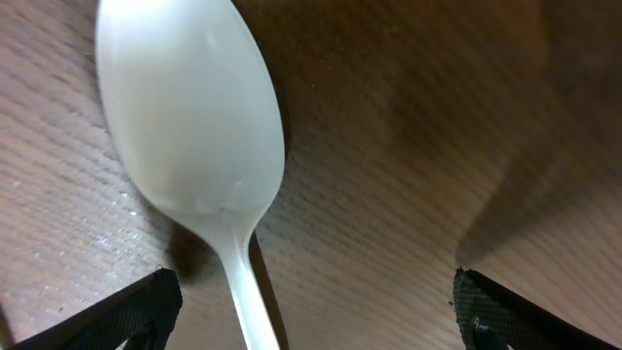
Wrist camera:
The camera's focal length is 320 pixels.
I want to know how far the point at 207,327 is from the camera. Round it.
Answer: That's 4 inches.
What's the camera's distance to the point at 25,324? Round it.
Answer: It's about 4 inches away.
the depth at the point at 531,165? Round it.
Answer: I'd estimate 3 inches.
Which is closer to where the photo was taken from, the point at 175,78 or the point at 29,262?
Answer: That's the point at 175,78.
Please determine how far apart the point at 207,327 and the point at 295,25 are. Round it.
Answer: About 4 inches, straight-line.
